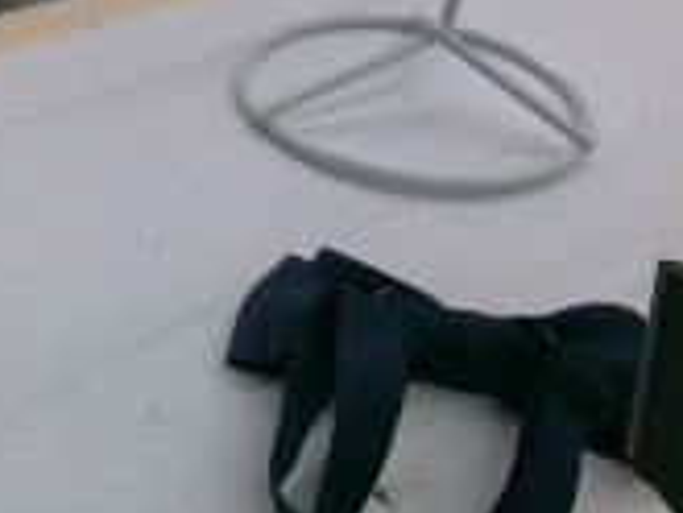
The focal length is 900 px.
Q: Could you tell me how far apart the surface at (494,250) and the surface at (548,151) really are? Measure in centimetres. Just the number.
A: 7.2
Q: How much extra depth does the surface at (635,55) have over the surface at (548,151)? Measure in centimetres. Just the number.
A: 7.6
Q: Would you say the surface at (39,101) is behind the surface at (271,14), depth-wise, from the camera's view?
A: No
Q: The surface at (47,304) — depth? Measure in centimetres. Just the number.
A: 24.6
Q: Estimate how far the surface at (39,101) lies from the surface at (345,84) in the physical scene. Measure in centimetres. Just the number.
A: 12.4
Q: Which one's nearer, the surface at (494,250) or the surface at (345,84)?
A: surface at (494,250)
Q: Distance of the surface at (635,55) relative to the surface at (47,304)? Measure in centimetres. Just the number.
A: 29.8
